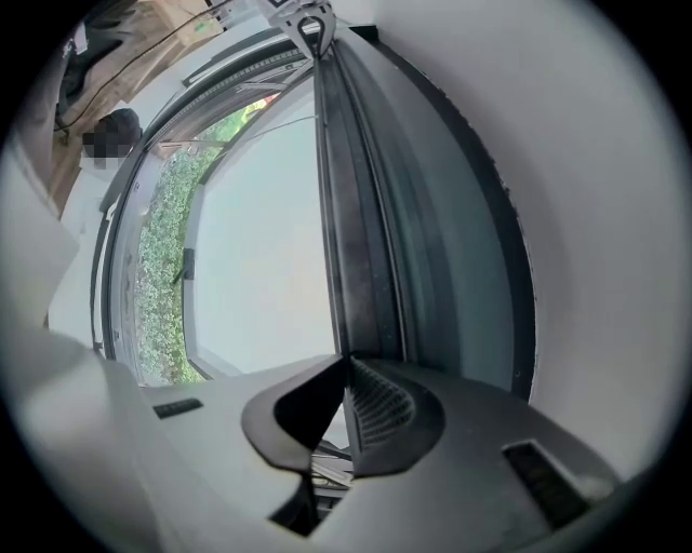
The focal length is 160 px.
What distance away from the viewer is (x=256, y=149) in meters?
0.400

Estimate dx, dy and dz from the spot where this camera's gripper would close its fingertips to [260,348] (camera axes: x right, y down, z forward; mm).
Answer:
(-164, 96, 177)

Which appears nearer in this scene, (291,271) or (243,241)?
(291,271)

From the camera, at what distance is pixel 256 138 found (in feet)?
1.361

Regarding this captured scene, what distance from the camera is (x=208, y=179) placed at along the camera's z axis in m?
0.557

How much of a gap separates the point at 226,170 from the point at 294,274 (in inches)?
23.41

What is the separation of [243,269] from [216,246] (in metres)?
0.199

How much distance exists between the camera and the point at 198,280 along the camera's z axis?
48.3cm

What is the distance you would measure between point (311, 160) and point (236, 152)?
1.481ft

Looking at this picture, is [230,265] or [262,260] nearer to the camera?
[262,260]

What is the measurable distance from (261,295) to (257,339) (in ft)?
0.294

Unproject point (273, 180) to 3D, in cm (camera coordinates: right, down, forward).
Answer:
(-17.2, -21.5, 33.4)

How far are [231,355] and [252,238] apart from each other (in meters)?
0.303

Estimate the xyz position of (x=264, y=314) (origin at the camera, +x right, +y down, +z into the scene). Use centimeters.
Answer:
(-15.7, 8.0, 28.7)

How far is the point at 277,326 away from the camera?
0.268 meters

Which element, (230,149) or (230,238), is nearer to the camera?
(230,238)

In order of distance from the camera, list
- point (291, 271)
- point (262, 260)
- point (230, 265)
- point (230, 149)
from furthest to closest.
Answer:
point (230, 149), point (230, 265), point (262, 260), point (291, 271)

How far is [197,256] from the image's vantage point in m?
0.509

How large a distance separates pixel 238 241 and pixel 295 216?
0.651ft

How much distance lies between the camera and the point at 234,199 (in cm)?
41.0

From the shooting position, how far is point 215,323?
0.392 metres

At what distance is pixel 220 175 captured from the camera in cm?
50.8

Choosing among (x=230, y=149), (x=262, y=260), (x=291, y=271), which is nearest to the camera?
(x=291, y=271)

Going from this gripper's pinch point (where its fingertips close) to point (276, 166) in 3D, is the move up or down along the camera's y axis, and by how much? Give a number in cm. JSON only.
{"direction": "up", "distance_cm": 31.0}

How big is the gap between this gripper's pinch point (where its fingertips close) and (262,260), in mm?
278

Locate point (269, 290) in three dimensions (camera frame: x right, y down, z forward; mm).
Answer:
(-145, 32, 290)
